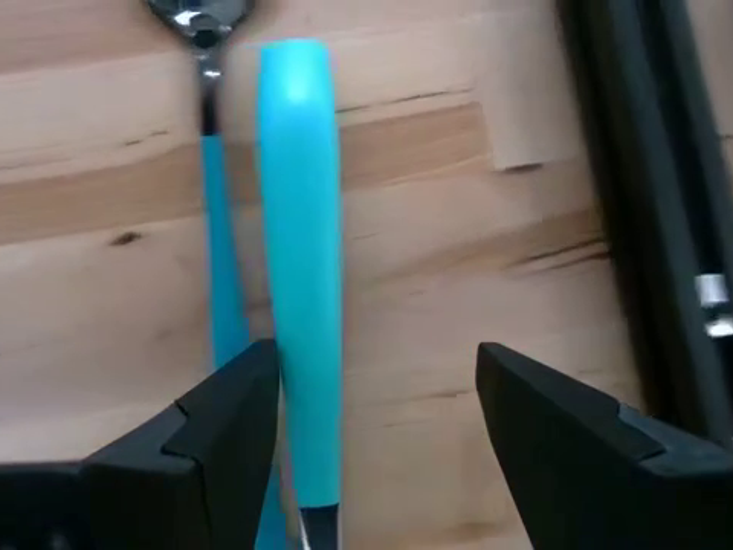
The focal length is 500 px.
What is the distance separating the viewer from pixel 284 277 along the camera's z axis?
4.17 inches

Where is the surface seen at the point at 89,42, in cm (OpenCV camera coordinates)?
(-7.3, -6.1, 12.5)

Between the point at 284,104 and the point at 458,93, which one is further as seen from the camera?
the point at 458,93

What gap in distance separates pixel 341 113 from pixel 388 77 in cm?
1.6

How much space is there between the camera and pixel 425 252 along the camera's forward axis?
12.7 cm

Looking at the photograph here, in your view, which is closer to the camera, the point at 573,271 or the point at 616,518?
the point at 616,518

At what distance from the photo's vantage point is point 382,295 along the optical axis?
0.410ft

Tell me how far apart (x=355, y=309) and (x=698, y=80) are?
0.10 metres

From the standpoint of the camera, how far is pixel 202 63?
0.13 meters

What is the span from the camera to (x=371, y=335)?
12.4 cm

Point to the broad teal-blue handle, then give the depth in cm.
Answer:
(303,330), 10.8 cm

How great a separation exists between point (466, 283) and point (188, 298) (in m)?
0.07

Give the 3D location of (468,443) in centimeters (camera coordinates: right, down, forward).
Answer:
(2.5, 4.2, 12.3)

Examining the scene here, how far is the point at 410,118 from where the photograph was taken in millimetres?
130

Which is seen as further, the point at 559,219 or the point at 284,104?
the point at 559,219

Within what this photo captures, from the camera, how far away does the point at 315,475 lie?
11.2 centimetres

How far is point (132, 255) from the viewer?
12.1cm

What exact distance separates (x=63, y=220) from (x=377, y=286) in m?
0.08

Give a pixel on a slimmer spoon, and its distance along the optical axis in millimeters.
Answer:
(213,153), 124 millimeters
